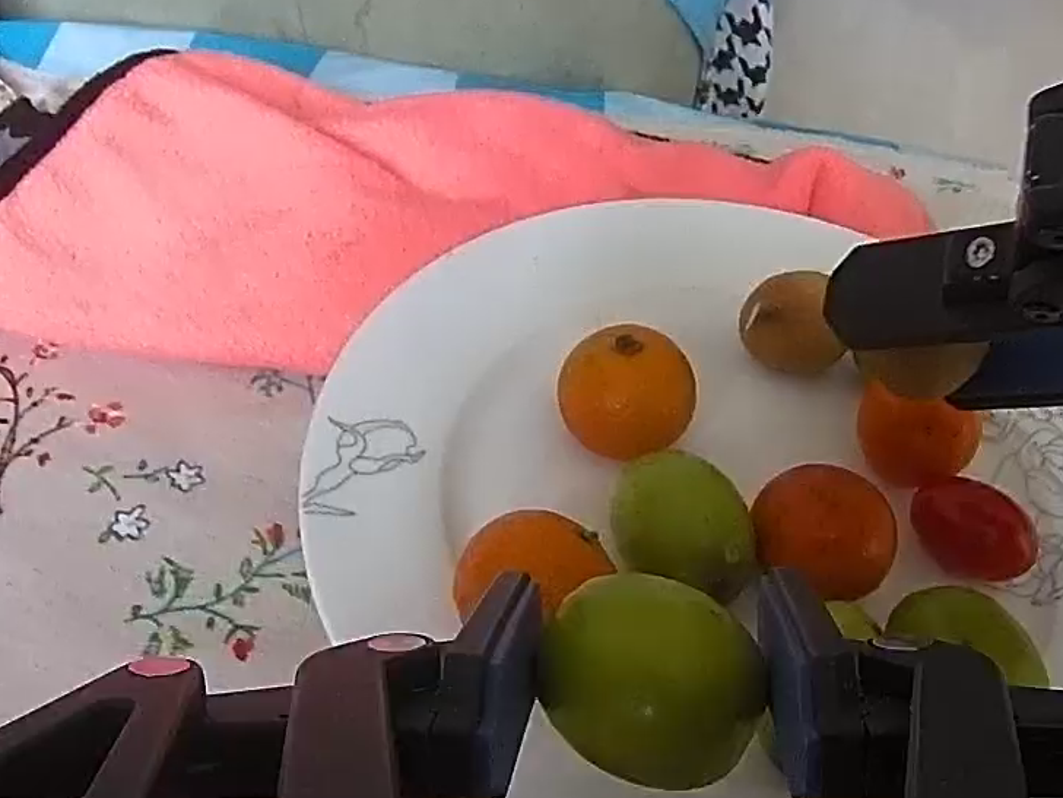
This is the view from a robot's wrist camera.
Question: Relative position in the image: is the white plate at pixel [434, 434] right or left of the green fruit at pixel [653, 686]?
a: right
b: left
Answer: b: left

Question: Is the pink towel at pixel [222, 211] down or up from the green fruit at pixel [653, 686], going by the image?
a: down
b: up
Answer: b: up

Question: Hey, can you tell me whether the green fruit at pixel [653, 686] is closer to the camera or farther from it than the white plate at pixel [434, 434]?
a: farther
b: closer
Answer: b: closer

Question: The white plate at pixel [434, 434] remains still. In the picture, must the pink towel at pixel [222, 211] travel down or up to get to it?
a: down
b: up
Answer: a: down

